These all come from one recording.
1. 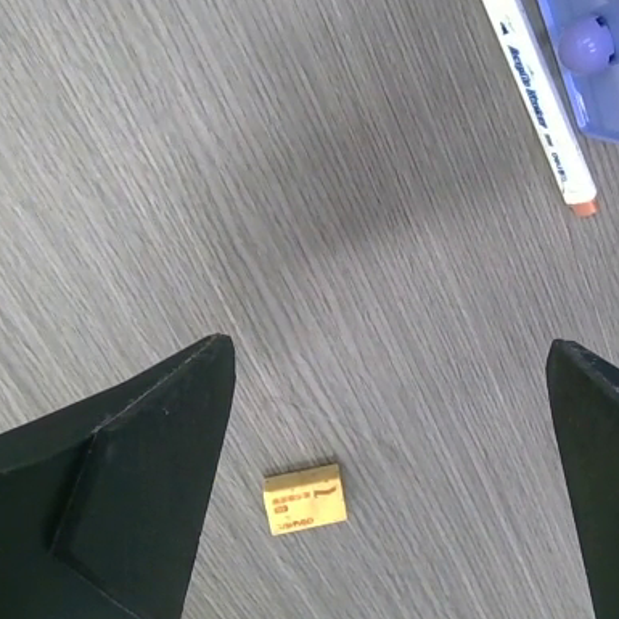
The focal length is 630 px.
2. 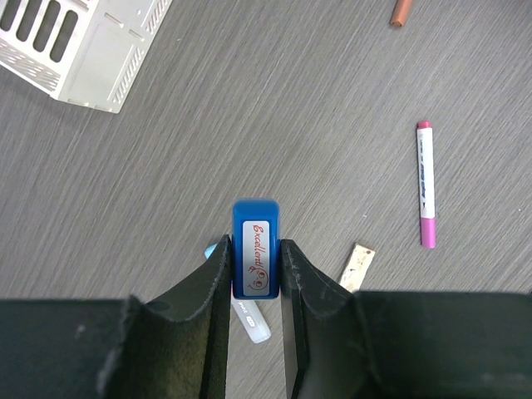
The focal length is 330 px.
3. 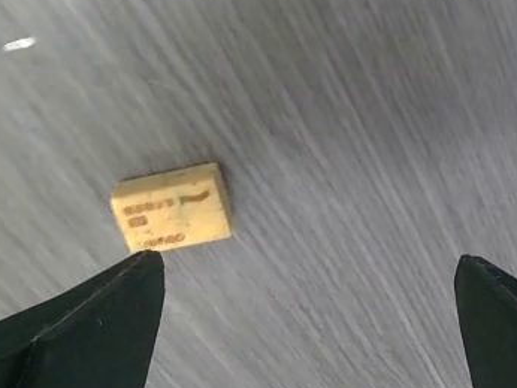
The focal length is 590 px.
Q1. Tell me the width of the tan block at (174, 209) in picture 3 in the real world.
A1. 0.024 meters

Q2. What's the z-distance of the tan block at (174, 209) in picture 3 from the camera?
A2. 0.177 meters

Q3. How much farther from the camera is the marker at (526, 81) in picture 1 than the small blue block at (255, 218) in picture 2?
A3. 0.106 meters

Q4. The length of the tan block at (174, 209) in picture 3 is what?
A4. 0.034 meters

